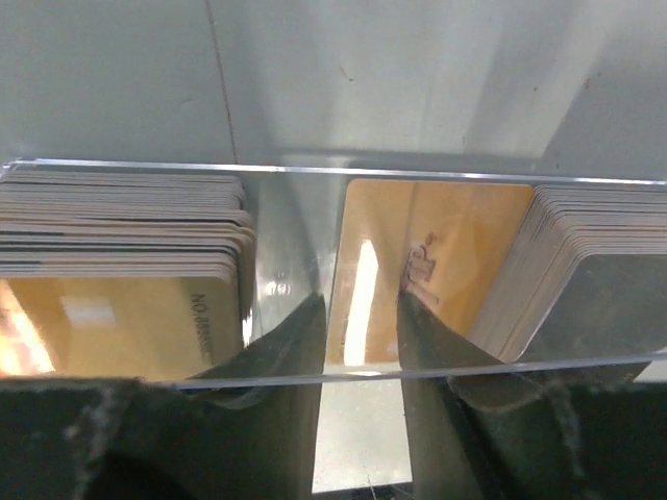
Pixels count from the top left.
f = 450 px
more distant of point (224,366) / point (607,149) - point (607,149)
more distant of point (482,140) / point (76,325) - point (482,140)
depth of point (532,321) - 12.7 centimetres
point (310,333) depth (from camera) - 10.9 centimetres
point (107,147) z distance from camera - 10.9 centimetres
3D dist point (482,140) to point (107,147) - 9.3 centimetres
